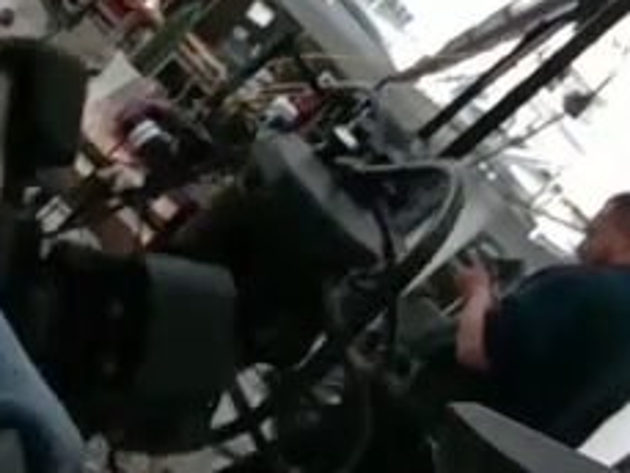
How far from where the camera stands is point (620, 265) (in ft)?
7.919

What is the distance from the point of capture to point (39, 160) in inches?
12.08

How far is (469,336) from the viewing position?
251.9 centimetres

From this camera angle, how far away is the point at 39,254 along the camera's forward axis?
0.306 m

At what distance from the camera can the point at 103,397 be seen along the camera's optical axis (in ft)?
0.928

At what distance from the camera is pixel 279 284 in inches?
14.48

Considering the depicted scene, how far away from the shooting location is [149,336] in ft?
0.933

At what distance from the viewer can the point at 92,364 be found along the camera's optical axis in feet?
0.945

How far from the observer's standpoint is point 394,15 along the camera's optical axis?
4924 millimetres

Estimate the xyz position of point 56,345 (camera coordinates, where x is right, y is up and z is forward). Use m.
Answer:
(-0.091, -0.038, 0.300)
